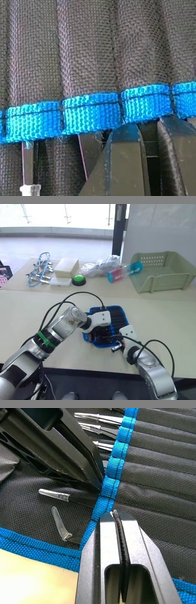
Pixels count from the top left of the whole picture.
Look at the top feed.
Input: Find the distance between point <19, 96> and the camera.
A. 0.073 m B. 0.106 m C. 0.155 m D. 0.226 m
Output: B. 0.106 m
Input: What depth does the camera see point <105, 48> at?
A. 0.049 m B. 0.106 m
Output: B. 0.106 m
Input: Could you estimate how far point <74, 36> is from the camera?
A. 0.108 m B. 0.163 m
Output: A. 0.108 m
Input: How far do you reckon point <74, 36> is from point <105, 48>? (Unit: m)
Output: 0.011 m.
Input: Could you check if point <3, 5> is closer to the camera than 0.057 m?
A. No B. Yes
Output: A. No
